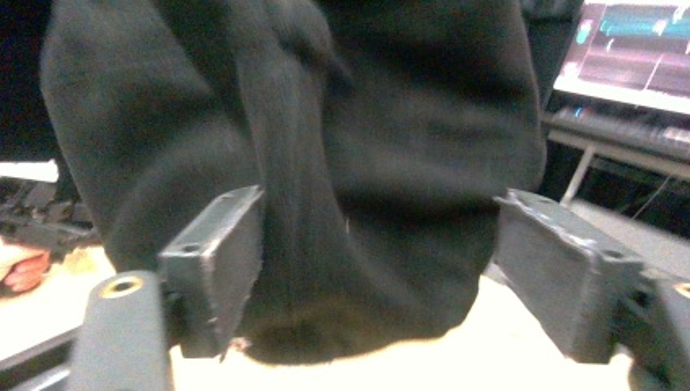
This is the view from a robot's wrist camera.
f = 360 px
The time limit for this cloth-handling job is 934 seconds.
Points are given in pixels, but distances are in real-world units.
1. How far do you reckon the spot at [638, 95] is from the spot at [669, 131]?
Approximately 0.18 metres.
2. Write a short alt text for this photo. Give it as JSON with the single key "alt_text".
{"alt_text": "Dark cloth hanging between two grey gripper jaws above a bright pale surface"}
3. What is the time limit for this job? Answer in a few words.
934 seconds
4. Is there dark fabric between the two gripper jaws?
Yes, there is.
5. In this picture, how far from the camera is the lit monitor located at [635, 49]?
Approximately 1.39 metres.
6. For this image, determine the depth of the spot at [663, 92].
1.34 metres, roughly.
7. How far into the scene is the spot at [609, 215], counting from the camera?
I'd say 1.55 metres.
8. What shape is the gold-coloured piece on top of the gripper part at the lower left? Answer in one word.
Ring
